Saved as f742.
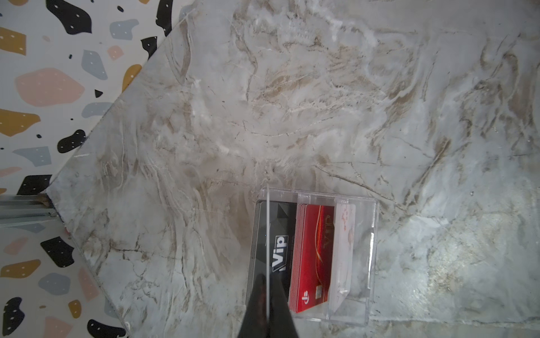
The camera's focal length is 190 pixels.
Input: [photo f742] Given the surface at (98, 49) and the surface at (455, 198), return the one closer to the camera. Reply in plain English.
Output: The surface at (455, 198) is nearer.
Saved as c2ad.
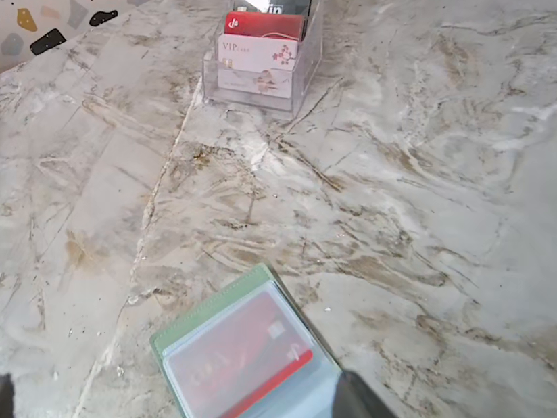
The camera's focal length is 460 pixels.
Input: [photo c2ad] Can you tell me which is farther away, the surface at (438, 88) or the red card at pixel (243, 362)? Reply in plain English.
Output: The surface at (438, 88) is the farther one.
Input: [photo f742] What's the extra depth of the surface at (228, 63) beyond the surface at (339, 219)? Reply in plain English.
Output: By about 3.9 inches.
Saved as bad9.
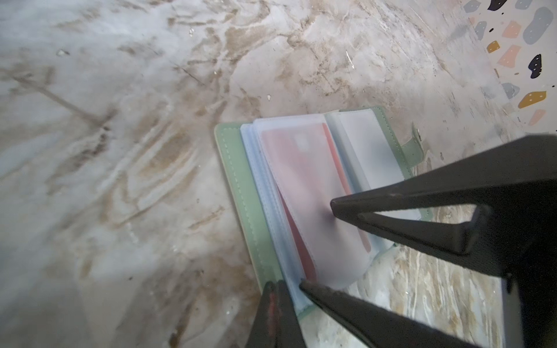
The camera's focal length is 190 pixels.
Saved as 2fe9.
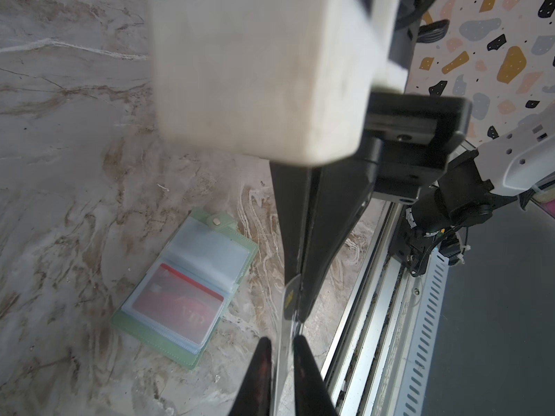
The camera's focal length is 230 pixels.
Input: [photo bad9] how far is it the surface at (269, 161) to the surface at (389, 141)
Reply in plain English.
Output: About 4.9 inches.
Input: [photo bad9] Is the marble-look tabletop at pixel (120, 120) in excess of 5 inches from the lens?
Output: no
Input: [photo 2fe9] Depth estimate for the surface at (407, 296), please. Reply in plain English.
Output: Approximately 14.6 inches.
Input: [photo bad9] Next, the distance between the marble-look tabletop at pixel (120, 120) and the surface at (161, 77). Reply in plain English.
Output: Looks like 1.3 inches.
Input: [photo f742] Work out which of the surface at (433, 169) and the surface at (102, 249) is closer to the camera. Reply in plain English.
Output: It's the surface at (433, 169).
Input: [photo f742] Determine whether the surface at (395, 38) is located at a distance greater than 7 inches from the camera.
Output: yes
